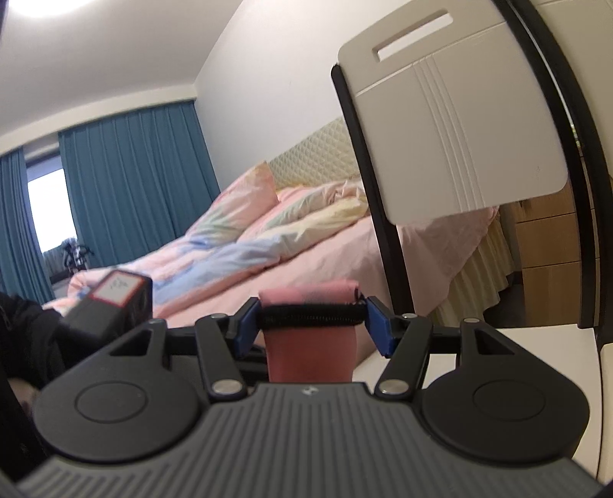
From where this photo was taken, how far away is the spot at [198, 70]?
=> ~2649 millimeters
From where this photo was taken, how far away is the spot at [513, 366]?
=> ~55 millimeters
From where this photo was taken, how far away is the spot at [472, 55]?
=> ~275 millimeters
From where this photo was taken, how far away is the spot at [188, 49]?
=> ~2236 millimeters
From where this photo was taken, how far away is the spot at [215, 377]?
=> ~60 millimeters
From where this photo was taken, how far away is the spot at [470, 255]?
=> ~692 millimeters
